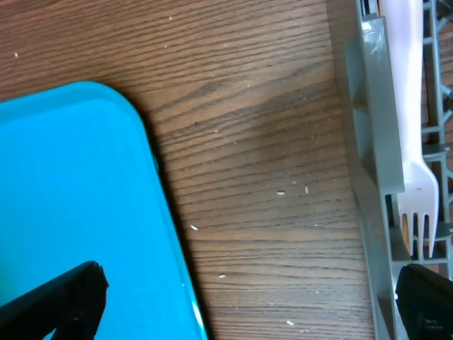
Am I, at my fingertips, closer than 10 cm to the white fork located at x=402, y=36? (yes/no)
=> no
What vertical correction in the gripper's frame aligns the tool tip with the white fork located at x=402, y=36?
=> 6.5 cm up
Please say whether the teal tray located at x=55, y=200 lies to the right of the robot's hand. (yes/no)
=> no
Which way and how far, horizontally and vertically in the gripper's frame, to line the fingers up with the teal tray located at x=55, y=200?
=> 18.3 cm left, 7.8 cm down
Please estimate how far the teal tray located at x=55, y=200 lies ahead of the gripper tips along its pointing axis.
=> 17.5 cm
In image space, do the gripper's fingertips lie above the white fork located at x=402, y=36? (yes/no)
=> no
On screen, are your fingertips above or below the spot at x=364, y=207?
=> below
